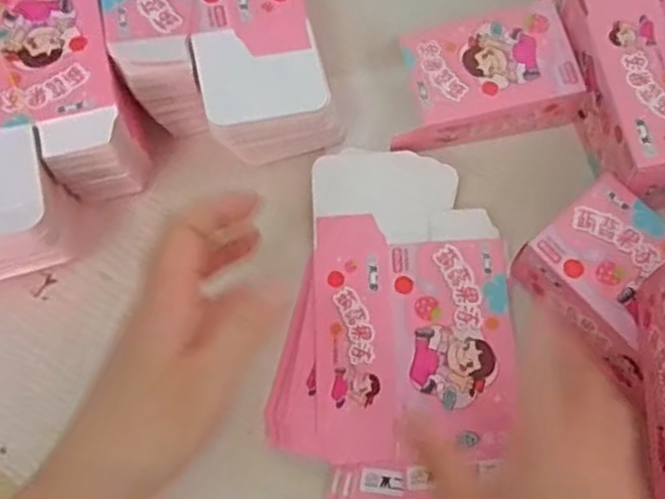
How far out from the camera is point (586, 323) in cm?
37.4

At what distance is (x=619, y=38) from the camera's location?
0.386 metres

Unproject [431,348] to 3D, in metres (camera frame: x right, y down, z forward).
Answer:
(0.057, 0.057, 0.391)

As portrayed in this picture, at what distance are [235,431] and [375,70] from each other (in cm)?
25.2

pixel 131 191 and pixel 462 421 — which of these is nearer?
pixel 462 421

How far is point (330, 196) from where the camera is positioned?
0.429m

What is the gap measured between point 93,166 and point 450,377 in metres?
0.231

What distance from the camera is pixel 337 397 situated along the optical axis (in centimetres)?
38.8

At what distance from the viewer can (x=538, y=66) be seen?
41.5 cm

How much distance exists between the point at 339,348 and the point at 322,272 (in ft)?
0.154

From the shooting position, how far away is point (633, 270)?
0.361 meters

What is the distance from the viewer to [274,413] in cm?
39.4

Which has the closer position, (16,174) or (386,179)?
(16,174)

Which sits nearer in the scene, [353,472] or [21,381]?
[353,472]

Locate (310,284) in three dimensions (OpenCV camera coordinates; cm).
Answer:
(-1.2, 2.1, 41.3)

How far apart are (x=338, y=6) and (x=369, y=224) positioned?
6.97 inches

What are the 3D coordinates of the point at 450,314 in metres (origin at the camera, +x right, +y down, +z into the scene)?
(0.069, 0.038, 0.397)

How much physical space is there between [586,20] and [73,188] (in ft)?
1.049

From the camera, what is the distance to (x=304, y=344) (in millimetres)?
402

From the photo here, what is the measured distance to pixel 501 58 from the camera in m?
0.418

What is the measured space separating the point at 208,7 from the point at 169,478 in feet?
0.882
